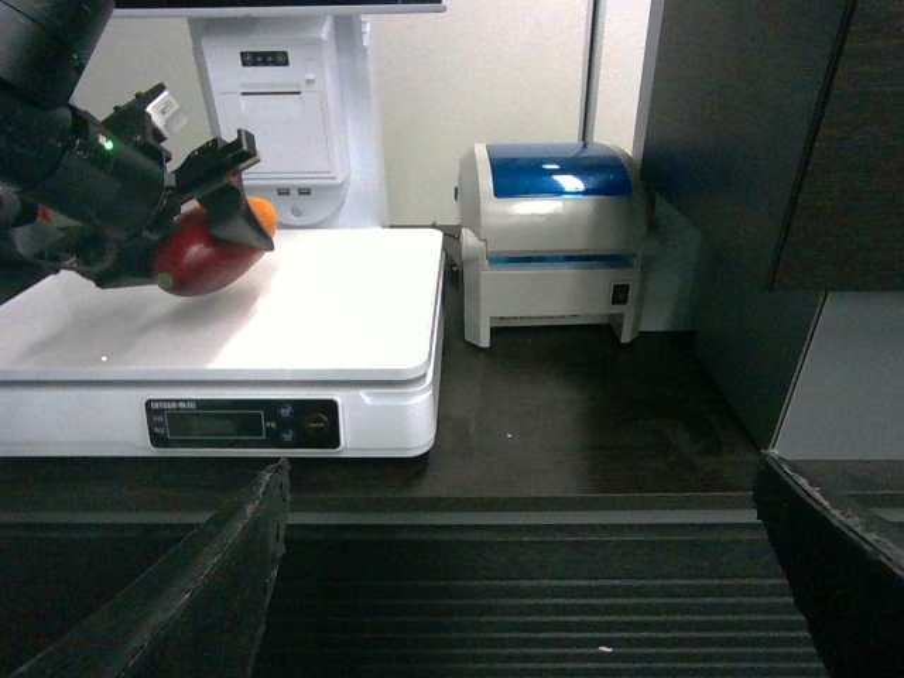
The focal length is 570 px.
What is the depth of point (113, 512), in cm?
38.4
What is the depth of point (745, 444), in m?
0.44
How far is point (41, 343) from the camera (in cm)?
39.7
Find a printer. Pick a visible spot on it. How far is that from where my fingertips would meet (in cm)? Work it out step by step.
Where the fingertips would meet: at (514, 480), depth ≈ 10.1 cm
Printer: at (554, 215), depth ≈ 49.7 cm
Forward = object depth - fingertip depth = 49.7 - 10.1 = 39.6 cm
Right of the fingertips ≈ 6.9 cm
Down from the fingertips ≈ -14.0 cm
Straight-line distance = √(forward² + right² + down²) = √(39.6² + 6.9² + (-14.0)²) = 42.6 cm
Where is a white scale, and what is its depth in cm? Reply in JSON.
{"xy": [120, 394], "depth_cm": 37.4}
